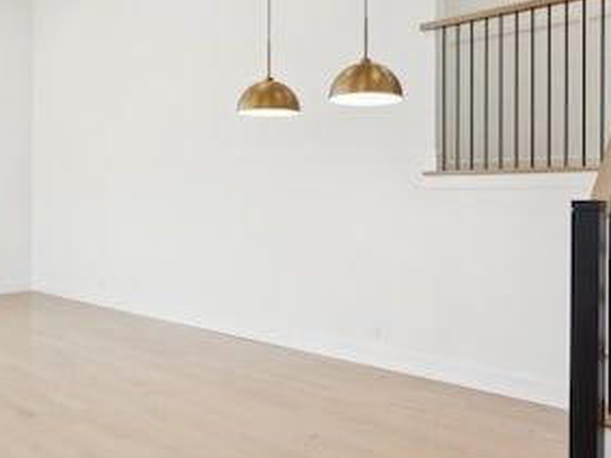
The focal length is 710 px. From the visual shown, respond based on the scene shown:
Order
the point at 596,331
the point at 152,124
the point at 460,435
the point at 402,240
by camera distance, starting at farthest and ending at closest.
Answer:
the point at 152,124 > the point at 402,240 > the point at 460,435 > the point at 596,331

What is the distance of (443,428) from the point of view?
3.86m

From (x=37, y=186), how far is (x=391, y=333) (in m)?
5.56

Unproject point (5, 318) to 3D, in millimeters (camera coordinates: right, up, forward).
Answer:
(-3021, -896, 6942)

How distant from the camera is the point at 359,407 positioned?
4212mm

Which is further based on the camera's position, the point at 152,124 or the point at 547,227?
the point at 152,124

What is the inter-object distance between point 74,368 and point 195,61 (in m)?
3.06

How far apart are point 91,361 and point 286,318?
5.18ft

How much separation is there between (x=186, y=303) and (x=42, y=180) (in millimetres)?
3193

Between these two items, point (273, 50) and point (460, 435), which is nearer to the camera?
point (460, 435)

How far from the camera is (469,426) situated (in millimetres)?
3897

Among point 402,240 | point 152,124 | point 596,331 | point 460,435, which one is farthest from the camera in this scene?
point 152,124

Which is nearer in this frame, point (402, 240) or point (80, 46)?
point (402, 240)

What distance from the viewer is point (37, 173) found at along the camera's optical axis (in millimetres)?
8736

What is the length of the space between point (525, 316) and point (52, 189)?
6.10 m

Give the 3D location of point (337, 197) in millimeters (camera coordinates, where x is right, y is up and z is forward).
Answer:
(233, 244, 5415)

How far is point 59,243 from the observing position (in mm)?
8386

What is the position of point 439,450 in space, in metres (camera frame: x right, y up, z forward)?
(0.64, -1.07, 3.54)

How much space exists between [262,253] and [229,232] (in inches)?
17.3

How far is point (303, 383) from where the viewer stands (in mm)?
4723

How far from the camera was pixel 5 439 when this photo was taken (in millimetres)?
3560

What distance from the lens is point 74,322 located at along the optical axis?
671 centimetres

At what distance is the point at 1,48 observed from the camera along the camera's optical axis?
848 centimetres
